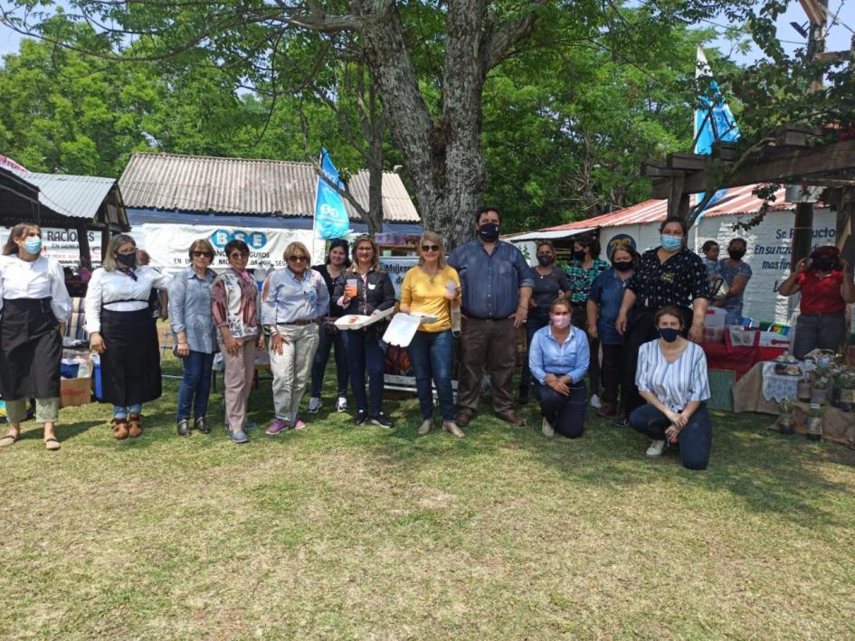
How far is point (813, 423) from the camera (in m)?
5.336
